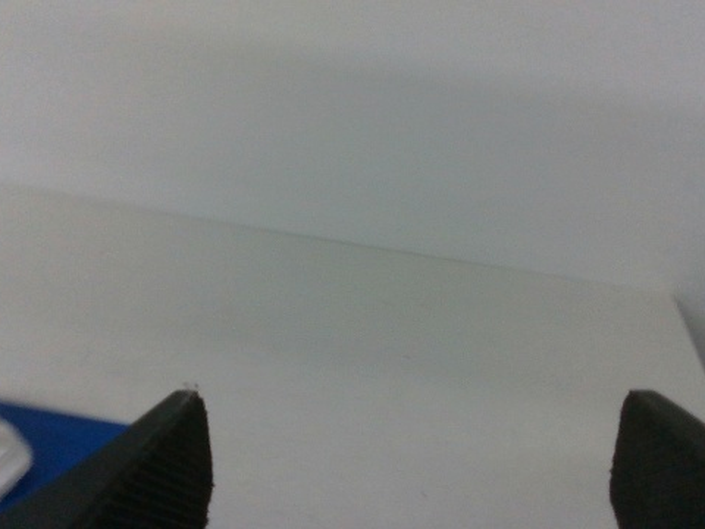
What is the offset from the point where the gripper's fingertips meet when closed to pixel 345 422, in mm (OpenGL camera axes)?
(-14, -69, -310)

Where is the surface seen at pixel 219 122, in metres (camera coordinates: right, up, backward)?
(-0.122, 0.130, -0.613)

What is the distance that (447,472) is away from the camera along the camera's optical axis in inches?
15.67

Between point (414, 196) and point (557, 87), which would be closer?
point (557, 87)

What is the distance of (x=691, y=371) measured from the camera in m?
0.516

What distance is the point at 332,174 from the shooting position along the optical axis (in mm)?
618

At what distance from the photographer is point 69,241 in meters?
0.612

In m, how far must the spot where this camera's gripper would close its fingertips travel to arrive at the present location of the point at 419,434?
0.317

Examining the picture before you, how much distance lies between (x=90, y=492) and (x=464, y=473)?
1.135 feet

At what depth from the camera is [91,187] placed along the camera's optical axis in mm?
671

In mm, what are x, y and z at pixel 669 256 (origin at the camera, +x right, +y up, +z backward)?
(291, 7, -606)

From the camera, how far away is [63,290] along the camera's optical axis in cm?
54.3

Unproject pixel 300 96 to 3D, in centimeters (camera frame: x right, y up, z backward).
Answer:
(-4.6, 14.8, -58.8)

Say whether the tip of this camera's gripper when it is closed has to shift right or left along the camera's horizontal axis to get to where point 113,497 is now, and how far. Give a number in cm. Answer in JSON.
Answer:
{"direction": "left", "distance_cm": 3.9}

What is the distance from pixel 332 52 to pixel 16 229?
1.094 ft

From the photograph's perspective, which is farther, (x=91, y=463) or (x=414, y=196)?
(x=414, y=196)

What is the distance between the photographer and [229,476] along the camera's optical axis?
1.257ft

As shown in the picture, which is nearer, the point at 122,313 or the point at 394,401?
the point at 394,401

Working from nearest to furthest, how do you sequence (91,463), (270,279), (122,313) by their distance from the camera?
(91,463) → (122,313) → (270,279)

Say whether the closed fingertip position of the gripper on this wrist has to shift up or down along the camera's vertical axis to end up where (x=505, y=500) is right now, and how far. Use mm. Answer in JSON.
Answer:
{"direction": "down", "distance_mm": 104}

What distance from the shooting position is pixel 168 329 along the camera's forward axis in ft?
1.650

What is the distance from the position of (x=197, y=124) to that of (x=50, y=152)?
15.8cm

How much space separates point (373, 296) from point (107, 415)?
9.27 inches

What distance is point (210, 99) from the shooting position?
1.979 ft

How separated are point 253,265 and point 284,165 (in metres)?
0.100

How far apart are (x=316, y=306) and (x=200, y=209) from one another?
188 millimetres

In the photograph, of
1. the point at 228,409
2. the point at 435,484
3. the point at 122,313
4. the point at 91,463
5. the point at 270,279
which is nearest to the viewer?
the point at 91,463
